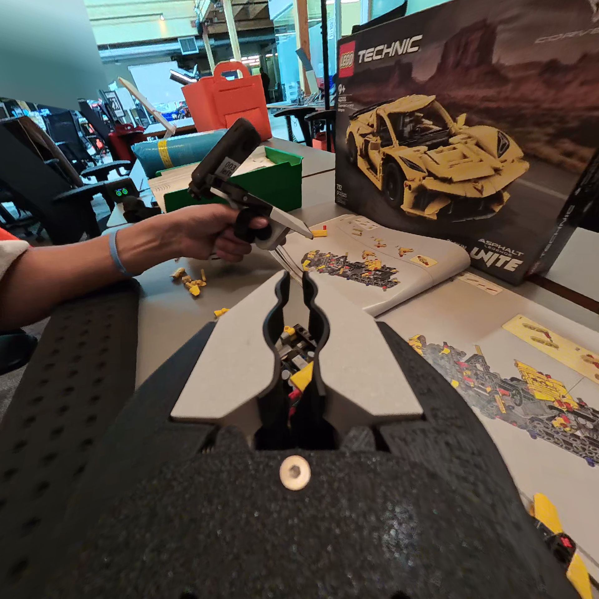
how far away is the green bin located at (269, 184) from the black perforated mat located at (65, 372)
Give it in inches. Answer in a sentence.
The 3D distance between the black perforated mat located at (65, 372) and the green bin located at (269, 184) comes to 17.1 in.
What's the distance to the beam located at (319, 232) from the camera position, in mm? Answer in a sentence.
In this image, the depth of the beam located at (319, 232) is roughly 342 mm.
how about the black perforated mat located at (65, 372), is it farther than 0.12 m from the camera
Yep.
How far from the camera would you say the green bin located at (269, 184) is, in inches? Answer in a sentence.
The distance between the lens and the green bin located at (269, 184) is 20.0 in.
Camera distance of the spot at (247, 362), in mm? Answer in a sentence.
Relative to the camera, the spot at (247, 362) sits at a depth of 79 mm.
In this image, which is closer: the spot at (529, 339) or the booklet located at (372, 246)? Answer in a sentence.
Checking the spot at (529, 339) against the booklet located at (372, 246), the one with less depth is the spot at (529, 339).
